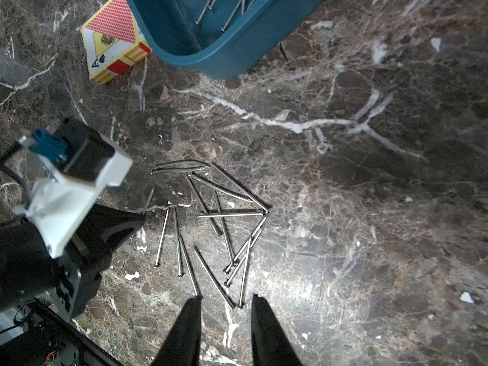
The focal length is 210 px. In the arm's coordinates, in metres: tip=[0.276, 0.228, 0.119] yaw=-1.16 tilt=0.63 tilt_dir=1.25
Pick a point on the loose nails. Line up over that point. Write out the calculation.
Loose nails: at (212, 228)
Where the gripper would land: (280, 241)
Offset right in the image: about -0.071 m
Offset up in the image: about 0.003 m
Image right, in the arm's axes = (cos(yaw), sin(yaw)) = (cos(-1.16), sin(-1.16)) = (0.399, -0.917)
Image up, in the arm's axes = (-sin(yaw), cos(yaw)) = (0.917, 0.399)
Move = offset right * image right + offset up * image up = -0.071 * (0.399, -0.917) + 0.003 * (0.917, 0.399) = (-0.026, 0.066) m
Target = tip + move = (0.276, 0.228) + (-0.026, 0.066) = (0.250, 0.294) m
Length of the move = sqrt((-0.026)^2 + 0.066^2) = 0.071 m
Lined up before moving (within 0.02 m)? 0.071 >= 0.02, so no
